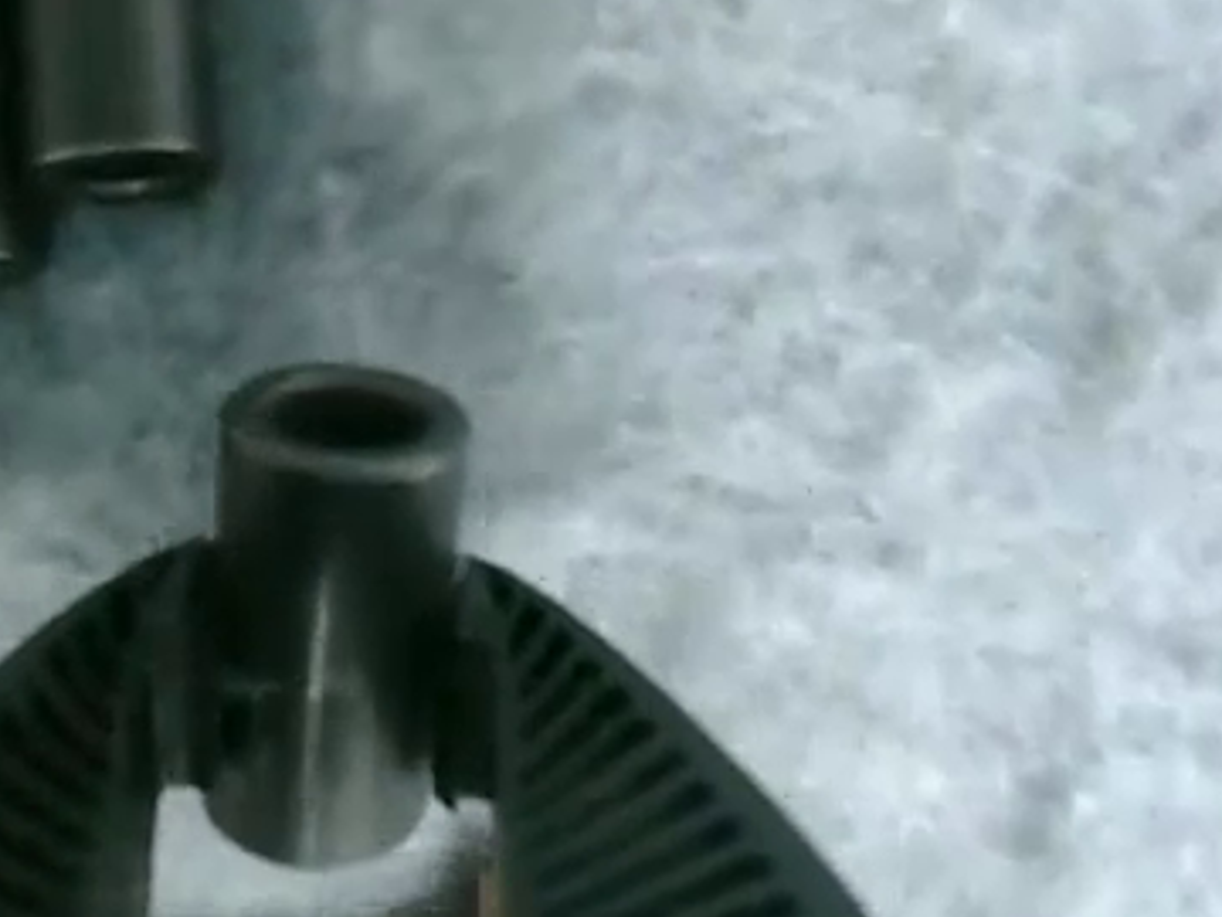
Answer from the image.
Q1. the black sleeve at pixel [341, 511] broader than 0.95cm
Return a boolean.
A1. true

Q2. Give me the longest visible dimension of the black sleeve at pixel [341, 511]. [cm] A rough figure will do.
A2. 4cm

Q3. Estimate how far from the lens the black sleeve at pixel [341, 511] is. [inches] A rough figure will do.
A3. 4in

